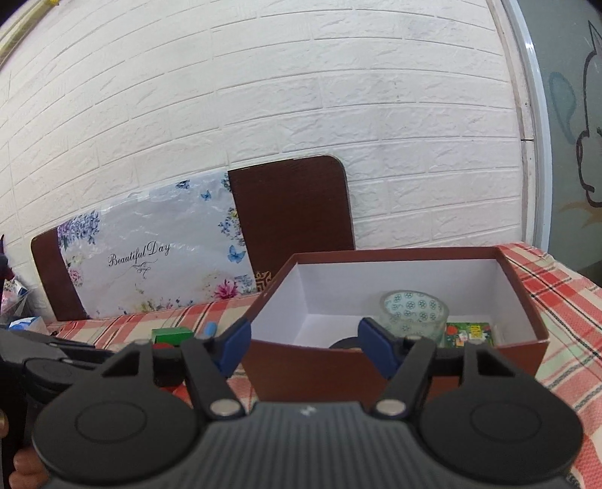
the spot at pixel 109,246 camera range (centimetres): 48.8
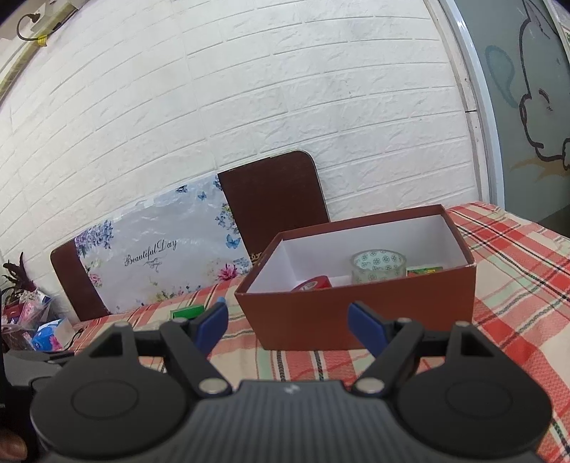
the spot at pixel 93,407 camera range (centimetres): 3.8
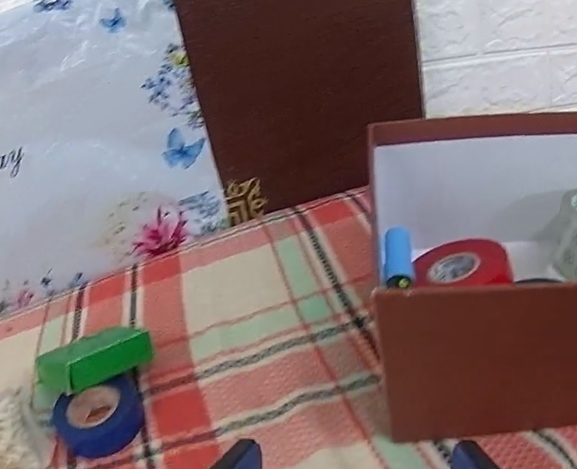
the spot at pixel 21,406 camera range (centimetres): 31.0
